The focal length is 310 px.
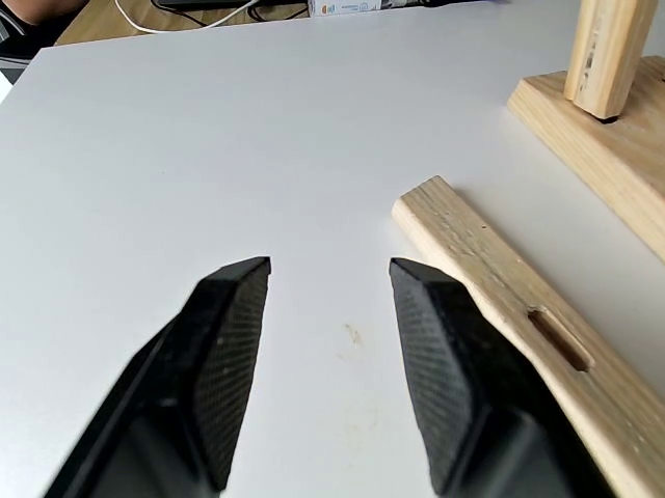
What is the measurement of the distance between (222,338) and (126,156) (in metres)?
0.271

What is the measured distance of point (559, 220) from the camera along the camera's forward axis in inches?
8.40

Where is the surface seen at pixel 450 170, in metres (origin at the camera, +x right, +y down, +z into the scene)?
(0.092, -0.067, 0.243)

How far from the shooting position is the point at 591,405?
0.133 metres

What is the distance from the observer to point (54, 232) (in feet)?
0.737

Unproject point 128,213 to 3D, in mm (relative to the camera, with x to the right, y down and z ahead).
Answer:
(-148, -32, 232)

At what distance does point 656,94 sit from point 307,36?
0.332 metres

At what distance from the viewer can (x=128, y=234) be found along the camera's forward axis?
22.1 cm

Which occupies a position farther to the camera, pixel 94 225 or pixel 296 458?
pixel 94 225

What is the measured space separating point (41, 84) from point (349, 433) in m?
0.462

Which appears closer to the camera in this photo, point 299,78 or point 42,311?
point 42,311

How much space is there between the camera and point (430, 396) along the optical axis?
6.7 cm

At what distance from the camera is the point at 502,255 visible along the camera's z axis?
0.571 ft

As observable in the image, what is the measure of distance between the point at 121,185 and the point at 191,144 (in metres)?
0.064

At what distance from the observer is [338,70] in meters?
0.323

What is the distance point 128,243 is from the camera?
21.7 centimetres

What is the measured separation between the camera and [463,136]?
0.262m

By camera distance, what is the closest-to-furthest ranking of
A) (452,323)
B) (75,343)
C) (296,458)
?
(452,323) → (296,458) → (75,343)

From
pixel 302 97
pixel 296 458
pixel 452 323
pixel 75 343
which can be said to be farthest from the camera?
pixel 302 97

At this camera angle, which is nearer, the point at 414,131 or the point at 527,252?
the point at 527,252

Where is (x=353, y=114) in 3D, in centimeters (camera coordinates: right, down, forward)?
(2.1, -12.9, 28.3)

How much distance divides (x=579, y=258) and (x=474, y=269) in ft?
0.268

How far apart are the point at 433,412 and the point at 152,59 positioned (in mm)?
439
